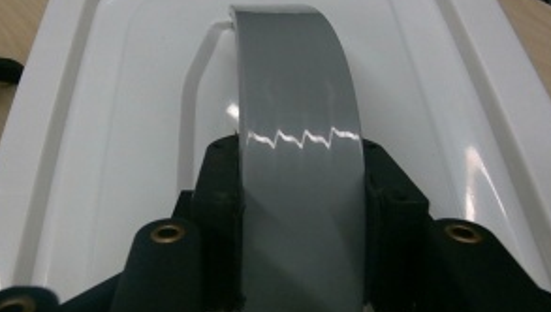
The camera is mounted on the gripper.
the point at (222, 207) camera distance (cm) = 7.5
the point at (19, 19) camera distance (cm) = 38.0
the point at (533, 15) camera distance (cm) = 35.2
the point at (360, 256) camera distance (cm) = 8.1
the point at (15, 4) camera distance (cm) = 38.8
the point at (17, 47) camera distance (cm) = 36.5
